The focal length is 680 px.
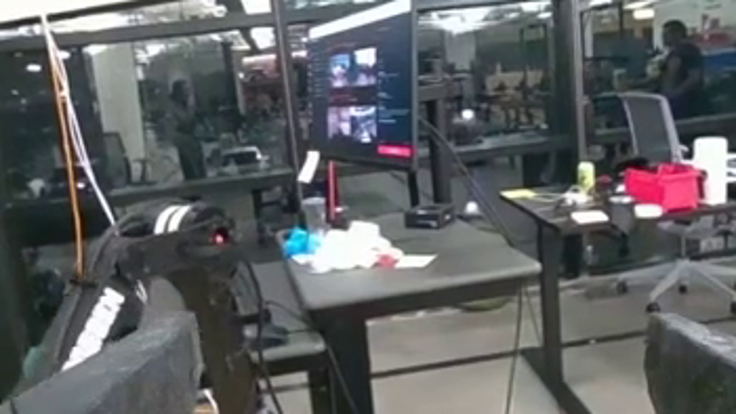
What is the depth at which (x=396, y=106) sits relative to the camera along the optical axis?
4.268 ft

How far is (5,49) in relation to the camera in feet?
10.887

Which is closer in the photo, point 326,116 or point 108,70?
point 326,116

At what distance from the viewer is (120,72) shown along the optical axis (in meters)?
3.420

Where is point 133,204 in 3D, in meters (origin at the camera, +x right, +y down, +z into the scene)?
(-1.208, -0.011, 3.510)

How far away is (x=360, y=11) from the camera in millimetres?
1413

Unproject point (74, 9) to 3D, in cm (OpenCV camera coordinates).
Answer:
(-143.5, -96.7, 333.9)

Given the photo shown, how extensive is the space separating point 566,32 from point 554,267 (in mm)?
1563

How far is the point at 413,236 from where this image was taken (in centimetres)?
163.4

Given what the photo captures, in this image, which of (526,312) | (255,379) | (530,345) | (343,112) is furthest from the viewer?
(526,312)

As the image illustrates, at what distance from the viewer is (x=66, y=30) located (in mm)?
3365

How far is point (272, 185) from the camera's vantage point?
351.9cm

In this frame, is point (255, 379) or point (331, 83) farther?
point (331, 83)

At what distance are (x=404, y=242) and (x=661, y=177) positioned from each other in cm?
138.5

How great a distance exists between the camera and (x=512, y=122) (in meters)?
3.680

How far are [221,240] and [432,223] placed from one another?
108.2 centimetres

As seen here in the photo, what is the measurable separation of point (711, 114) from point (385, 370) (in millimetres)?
2349

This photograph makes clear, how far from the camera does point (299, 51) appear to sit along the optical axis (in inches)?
137.83

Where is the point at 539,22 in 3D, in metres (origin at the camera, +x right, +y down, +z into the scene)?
(0.912, -0.984, 3.635)

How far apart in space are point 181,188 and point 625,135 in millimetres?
2426

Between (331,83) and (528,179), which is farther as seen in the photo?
(528,179)

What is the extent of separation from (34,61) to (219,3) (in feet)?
3.112

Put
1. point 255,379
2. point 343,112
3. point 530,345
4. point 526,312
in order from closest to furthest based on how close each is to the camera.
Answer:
point 255,379 < point 343,112 < point 530,345 < point 526,312
